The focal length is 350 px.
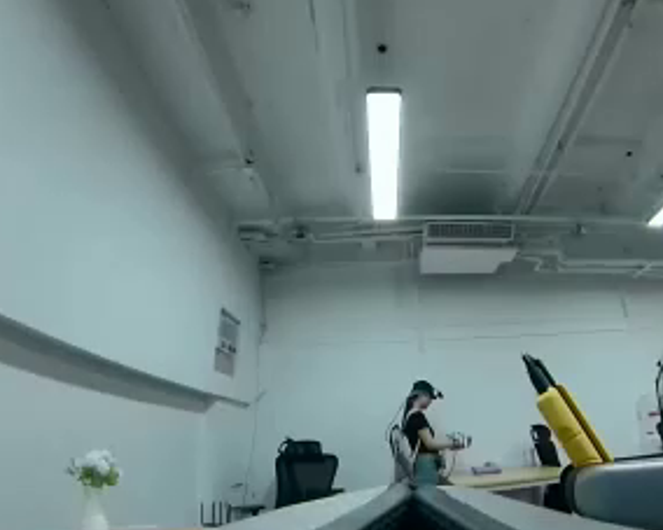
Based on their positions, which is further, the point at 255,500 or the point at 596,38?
the point at 255,500

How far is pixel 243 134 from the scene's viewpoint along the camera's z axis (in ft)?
7.98

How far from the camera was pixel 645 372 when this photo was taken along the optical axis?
2707 mm

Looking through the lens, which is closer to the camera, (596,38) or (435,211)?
(596,38)

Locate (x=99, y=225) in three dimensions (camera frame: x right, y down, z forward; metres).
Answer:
(-1.188, -0.221, 1.717)

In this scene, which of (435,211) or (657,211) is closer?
(657,211)

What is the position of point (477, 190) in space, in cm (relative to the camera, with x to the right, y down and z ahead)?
(134.9, -73.8, 311.9)

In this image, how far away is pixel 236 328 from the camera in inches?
127.02

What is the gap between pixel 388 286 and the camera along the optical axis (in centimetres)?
368.2

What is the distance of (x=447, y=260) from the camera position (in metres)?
3.24

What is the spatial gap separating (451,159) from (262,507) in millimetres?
3099

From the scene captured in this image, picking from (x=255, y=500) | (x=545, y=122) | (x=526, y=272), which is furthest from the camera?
(x=526, y=272)

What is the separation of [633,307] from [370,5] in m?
3.95

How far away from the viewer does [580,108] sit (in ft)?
6.71

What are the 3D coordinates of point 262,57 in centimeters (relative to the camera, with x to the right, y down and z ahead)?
(-46.1, -129.4, 210.8)

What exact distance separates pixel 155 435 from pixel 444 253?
2754 mm

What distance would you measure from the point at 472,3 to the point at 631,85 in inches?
58.31

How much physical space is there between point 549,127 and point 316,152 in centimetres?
185.0

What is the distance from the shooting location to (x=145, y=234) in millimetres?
2095

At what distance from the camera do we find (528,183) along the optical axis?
2.85 m

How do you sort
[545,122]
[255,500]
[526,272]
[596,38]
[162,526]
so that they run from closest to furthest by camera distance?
1. [596,38]
2. [162,526]
3. [545,122]
4. [255,500]
5. [526,272]

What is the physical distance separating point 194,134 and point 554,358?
3.76 meters

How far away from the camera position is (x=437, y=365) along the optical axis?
3226mm
